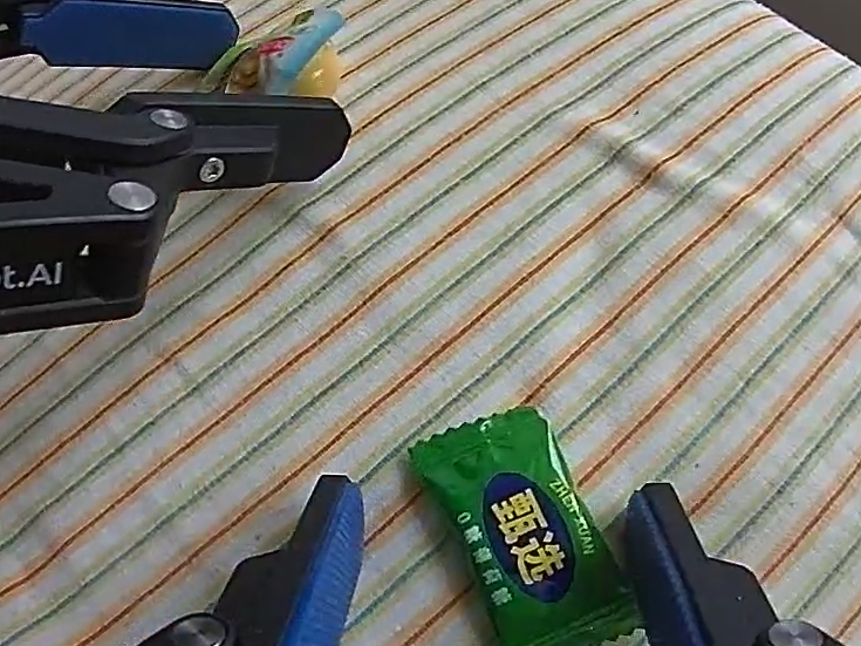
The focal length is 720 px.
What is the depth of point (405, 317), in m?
0.144
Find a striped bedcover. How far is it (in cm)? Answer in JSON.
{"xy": [615, 201], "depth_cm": 15.6}
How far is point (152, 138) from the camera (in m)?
0.104
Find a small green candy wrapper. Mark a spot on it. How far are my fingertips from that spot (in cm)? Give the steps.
Where the fingertips would meet: at (491, 514), depth ≈ 12.9 cm
Small green candy wrapper: at (498, 476), depth ≈ 12.2 cm
Ahead = object depth - fingertip depth = 12.2 - 12.9 = -0.7 cm
Right of the fingertips ≈ 0.1 cm
Down from the fingertips ≈ -0.9 cm
Straight-line distance = √(ahead² + right² + down²) = √((-0.7)² + 0.1² + (-0.9)²) = 1.1 cm
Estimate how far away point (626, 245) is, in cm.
15.1
